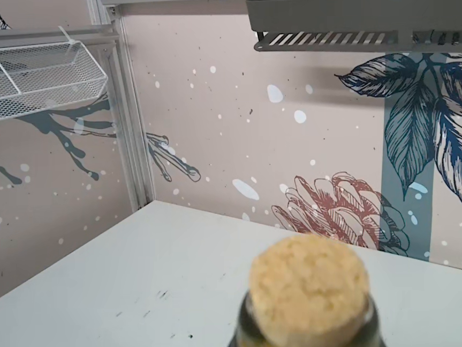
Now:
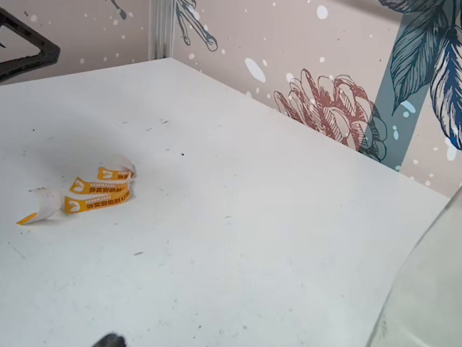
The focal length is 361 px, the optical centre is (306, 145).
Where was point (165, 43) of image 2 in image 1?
[146, 185]
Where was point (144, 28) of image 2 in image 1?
[120, 180]
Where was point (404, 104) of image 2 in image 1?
[414, 186]
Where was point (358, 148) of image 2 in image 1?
[378, 244]
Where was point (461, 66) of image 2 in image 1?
[461, 134]
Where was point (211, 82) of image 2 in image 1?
[203, 217]
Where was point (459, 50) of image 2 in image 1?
[454, 119]
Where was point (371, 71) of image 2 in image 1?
[368, 161]
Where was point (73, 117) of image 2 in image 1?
[58, 331]
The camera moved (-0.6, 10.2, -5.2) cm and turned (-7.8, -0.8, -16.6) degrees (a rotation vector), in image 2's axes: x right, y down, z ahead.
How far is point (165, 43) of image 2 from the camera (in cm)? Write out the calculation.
In image 1: (146, 185)
Lens distortion: small, but non-square pixels can throw off triangulation
Depth: about 89.2 cm
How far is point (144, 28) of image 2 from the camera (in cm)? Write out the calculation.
In image 1: (120, 180)
Lens distortion: small, but non-square pixels can throw off triangulation
Depth: about 85.9 cm
